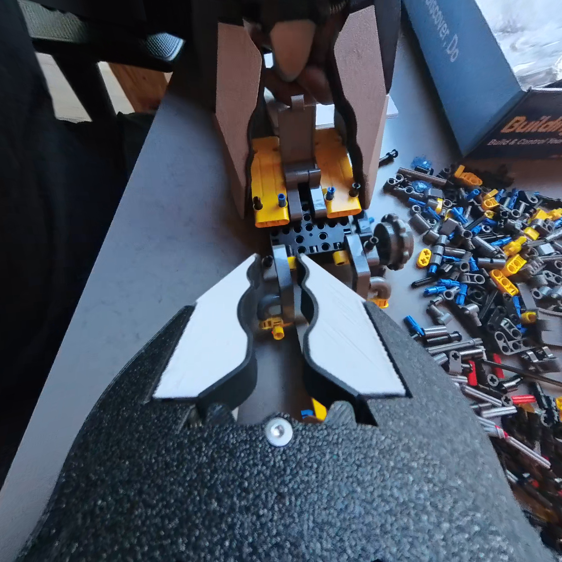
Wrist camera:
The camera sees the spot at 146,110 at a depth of 92.1 centimeters.
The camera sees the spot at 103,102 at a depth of 38.9 centimeters.
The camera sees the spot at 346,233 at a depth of 16.0 centimeters.
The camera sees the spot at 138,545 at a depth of 3.7 centimeters.
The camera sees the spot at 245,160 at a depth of 14.9 centimeters.
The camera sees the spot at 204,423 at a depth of 6.5 centimeters.
